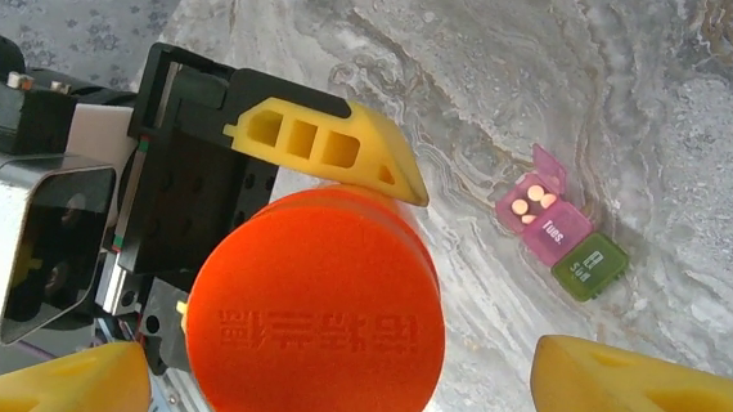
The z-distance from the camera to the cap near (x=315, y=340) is 9 centimetres.
